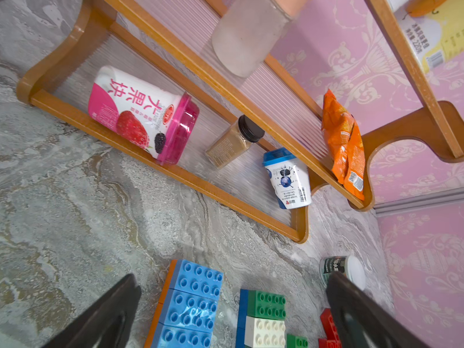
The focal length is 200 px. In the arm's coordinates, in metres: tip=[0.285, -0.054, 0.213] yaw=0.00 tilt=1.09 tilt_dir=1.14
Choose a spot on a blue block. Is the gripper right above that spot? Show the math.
Blue block: at (188, 311)
Going straight down, the gripper lands at: (129, 279)
Error right in the picture ~ 0.061 m
Error up in the picture ~ -0.032 m
Picture right, in the arm's axes = (cos(yaw), sin(yaw)) = (cos(0.00), sin(0.00)) = (1.000, 0.000)
Picture up, in the arm's axes = (-sin(yaw), cos(yaw)) = (0.000, 1.000)
Move = error right * picture right + error up * picture up = 0.061 * (1.000, 0.000) + (-0.032) * (0.000, 1.000) = (0.061, -0.032) m
New position = tip + move = (0.285, -0.054) + (0.061, -0.032) = (0.346, -0.086) m
Distance to move = sqrt(0.061**2 + (-0.032)**2) = 0.069 m
Lined up (within 0.02 m)? 0.069 >= 0.02, so no
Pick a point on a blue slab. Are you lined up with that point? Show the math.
Blue slab: at (165, 335)
Going straight down, the gripper lands at: (129, 279)
Error right in the picture ~ 0.035 m
Error up in the picture ~ -0.049 m
Picture right, in the arm's axes = (cos(yaw), sin(yaw)) = (cos(0.00), sin(0.00)) = (1.000, 0.000)
Picture up, in the arm's axes = (-sin(yaw), cos(yaw)) = (0.000, 1.000)
Move = error right * picture right + error up * picture up = 0.035 * (1.000, 0.000) + (-0.049) * (0.000, 1.000) = (0.035, -0.049) m
New position = tip + move = (0.285, -0.054) + (0.035, -0.049) = (0.320, -0.103) m
Distance to move = sqrt(0.035**2 + (-0.049)**2) = 0.060 m
Lined up (within 0.02 m)? 0.060 >= 0.02, so no
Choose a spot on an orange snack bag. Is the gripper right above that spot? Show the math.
Orange snack bag: at (341, 129)
Going straight down, the gripper lands at: (129, 279)
Error right in the picture ~ 0.210 m
Error up in the picture ~ 0.188 m
Picture right, in the arm's axes = (cos(yaw), sin(yaw)) = (cos(0.00), sin(0.00)) = (1.000, 0.000)
Picture up, in the arm's axes = (-sin(yaw), cos(yaw)) = (0.000, 1.000)
Move = error right * picture right + error up * picture up = 0.210 * (1.000, 0.000) + 0.188 * (0.000, 1.000) = (0.210, 0.188) m
New position = tip + move = (0.285, -0.054) + (0.210, 0.188) = (0.495, 0.134) m
Distance to move = sqrt(0.210**2 + 0.188**2) = 0.282 m
Lined up (within 0.02 m)? 0.282 >= 0.02, so no
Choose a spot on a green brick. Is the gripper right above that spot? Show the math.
Green brick: at (265, 303)
Going straight down, the gripper lands at: (129, 279)
Error right in the picture ~ 0.190 m
Error up in the picture ~ -0.033 m
Picture right, in the arm's axes = (cos(yaw), sin(yaw)) = (cos(0.00), sin(0.00)) = (1.000, 0.000)
Picture up, in the arm's axes = (-sin(yaw), cos(yaw)) = (0.000, 1.000)
Move = error right * picture right + error up * picture up = 0.190 * (1.000, 0.000) + (-0.033) * (0.000, 1.000) = (0.190, -0.033) m
New position = tip + move = (0.285, -0.054) + (0.190, -0.033) = (0.475, -0.087) m
Distance to move = sqrt(0.190**2 + (-0.033)**2) = 0.193 m
Lined up (within 0.02 m)? 0.193 >= 0.02, so no
